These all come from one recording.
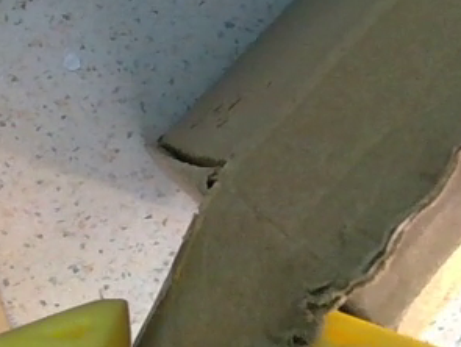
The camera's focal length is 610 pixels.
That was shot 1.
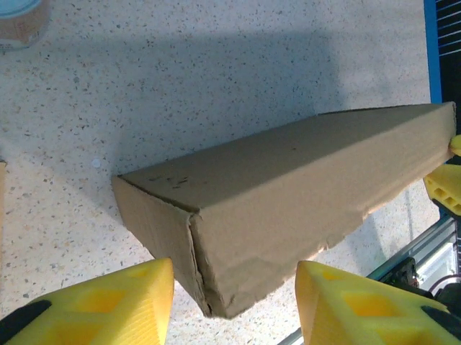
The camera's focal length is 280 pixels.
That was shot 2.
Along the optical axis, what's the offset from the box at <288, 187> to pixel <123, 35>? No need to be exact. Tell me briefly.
I'd say 11 cm.
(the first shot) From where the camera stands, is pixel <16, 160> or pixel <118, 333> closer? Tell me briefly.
Pixel <118, 333> is nearer the lens.
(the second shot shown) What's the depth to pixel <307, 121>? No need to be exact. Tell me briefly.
It's 34 cm away.
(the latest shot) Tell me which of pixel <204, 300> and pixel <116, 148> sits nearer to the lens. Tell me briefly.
Pixel <204, 300> is nearer the lens.
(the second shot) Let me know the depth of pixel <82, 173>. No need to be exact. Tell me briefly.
About 24 cm from the camera.
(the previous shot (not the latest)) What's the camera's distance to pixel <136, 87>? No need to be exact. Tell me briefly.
That's 27 cm.
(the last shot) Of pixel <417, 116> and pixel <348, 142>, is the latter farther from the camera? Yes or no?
no
